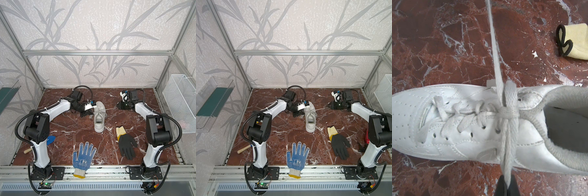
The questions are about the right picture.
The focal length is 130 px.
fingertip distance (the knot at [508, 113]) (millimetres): 50
